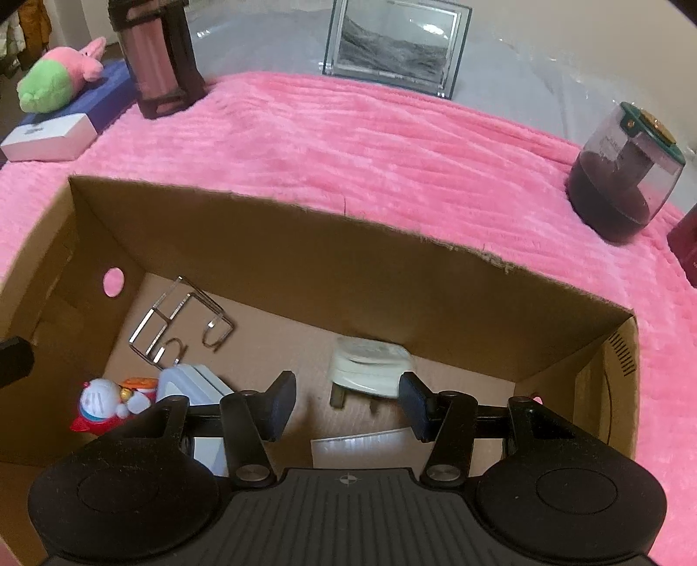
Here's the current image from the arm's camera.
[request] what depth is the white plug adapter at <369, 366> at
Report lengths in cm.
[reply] 20.4
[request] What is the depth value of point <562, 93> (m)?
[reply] 0.503
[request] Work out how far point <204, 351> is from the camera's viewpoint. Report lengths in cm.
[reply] 22.7
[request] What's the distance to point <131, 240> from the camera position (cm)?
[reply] 19.9
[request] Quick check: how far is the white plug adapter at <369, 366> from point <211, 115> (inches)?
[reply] 15.6
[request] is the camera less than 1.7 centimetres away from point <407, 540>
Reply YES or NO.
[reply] NO
